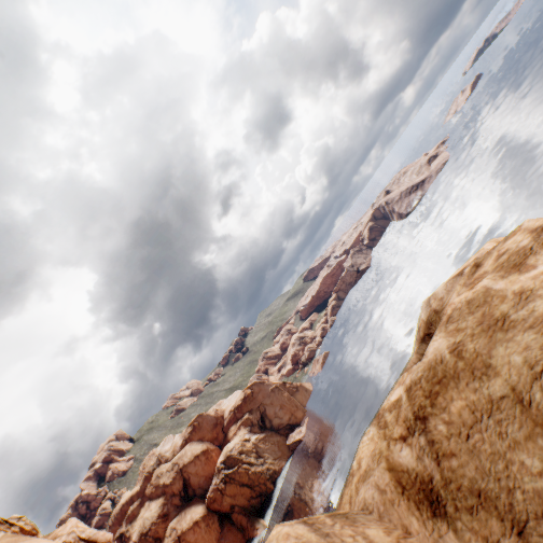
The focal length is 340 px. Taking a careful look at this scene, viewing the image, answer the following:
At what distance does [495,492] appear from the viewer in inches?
105

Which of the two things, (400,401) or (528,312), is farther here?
(400,401)

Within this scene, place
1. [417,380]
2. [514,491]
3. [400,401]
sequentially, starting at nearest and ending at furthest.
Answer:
1. [514,491]
2. [417,380]
3. [400,401]

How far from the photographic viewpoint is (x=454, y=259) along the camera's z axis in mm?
80780

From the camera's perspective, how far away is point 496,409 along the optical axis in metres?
2.88

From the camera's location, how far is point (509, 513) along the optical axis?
2509 mm

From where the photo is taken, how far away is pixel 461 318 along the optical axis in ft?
12.3

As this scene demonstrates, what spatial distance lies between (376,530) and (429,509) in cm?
50

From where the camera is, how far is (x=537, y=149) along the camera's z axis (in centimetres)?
7718

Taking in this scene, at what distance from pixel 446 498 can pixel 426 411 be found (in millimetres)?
761

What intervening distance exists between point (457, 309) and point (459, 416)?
115cm

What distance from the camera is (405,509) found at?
327 cm

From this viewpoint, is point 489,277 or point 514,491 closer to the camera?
point 514,491

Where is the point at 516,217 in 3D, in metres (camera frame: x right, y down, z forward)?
(44.95, -10.11, 67.36)

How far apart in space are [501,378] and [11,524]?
48.6 m

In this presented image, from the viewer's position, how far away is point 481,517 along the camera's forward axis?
2708 millimetres

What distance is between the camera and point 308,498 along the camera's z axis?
7296 cm

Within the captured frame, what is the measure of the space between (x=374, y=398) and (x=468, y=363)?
77697 millimetres

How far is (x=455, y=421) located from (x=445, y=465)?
15.1 inches

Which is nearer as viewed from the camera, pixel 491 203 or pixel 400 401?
pixel 400 401

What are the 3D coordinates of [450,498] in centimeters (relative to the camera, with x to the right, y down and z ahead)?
(146, 188, 299)

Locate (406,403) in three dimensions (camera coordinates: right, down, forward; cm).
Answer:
(144, 143, 387)

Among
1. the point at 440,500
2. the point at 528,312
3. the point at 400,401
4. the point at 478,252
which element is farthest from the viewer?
the point at 478,252
